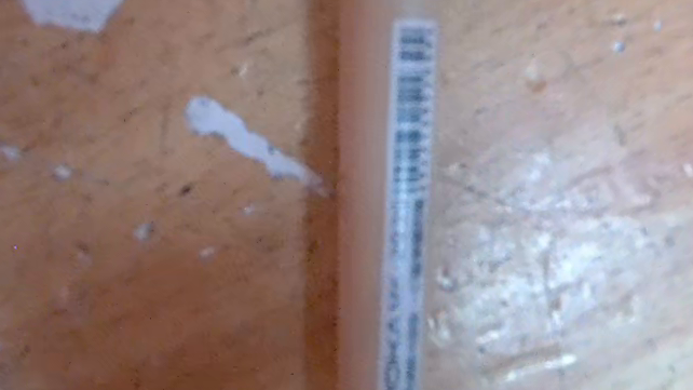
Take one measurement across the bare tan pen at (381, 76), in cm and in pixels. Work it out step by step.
Real size ≈ 1.0 cm
Opposite edges: (340, 75), (435, 79)
Apparent size = √((435 - 340)² + (79 - 75)²) = 95 px
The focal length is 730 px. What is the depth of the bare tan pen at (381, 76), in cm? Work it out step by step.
Depth = focal length × real size / apparent size = 730 × 1.0 / 95 = 7.7 cm
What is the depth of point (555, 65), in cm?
9.2
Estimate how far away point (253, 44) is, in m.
0.086
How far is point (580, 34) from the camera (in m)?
0.092
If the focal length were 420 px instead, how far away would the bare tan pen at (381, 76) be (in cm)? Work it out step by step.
Depth = focal length × real size / apparent size = 420 × 1.0 / 95 = 4.4 cm
